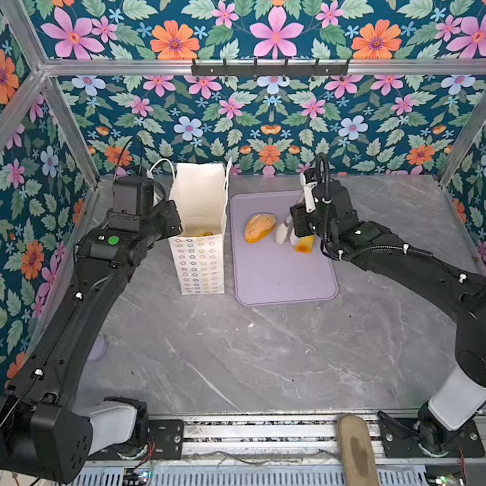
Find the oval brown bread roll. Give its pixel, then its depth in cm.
(258, 226), 104.1 cm
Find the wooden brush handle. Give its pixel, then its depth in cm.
(360, 470), 69.1 cm
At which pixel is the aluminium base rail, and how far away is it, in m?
(262, 455), 0.743 m
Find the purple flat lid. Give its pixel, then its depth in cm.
(100, 348), 86.0 cm
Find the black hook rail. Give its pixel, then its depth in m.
(224, 69), 0.937 m
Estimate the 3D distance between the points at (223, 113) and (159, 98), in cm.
18.7
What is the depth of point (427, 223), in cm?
111.5
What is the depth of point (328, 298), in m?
0.946
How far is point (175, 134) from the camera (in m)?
1.134
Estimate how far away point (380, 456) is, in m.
0.750
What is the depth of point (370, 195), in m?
1.189
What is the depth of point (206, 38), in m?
0.904
